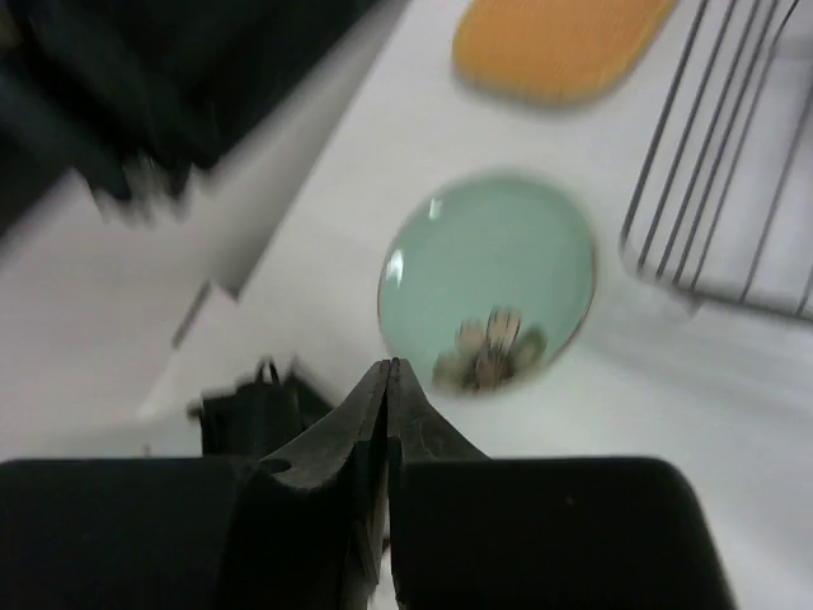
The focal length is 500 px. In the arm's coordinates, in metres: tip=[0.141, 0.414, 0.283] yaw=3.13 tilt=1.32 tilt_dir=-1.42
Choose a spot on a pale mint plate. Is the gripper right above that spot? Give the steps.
Pale mint plate: pixel (487, 286)
Spot straight below the gripper: (603, 453)
Gap right in the picture ≈ -0.072 m
Gap up in the picture ≈ 0.141 m
Picture right, in the arm's axes = (cos(yaw), sin(yaw)) = (cos(3.13), sin(3.13)) = (-1.000, 0.012)
Picture up, in the arm's axes = (-sin(yaw), cos(yaw)) = (-0.012, -1.000)
Move = gap right * picture right + gap up * picture up = -0.072 * (-1.000, 0.012) + 0.141 * (-0.012, -1.000) = (0.070, -0.142) m
Goal = tip + move = (0.141, 0.414) + (0.070, -0.142) = (0.211, 0.272) m
Distance to move = sqrt(0.070^2 + (-0.142)^2) = 0.158 m
Lined up (within 0.02 m)? 0.158 >= 0.02, so no
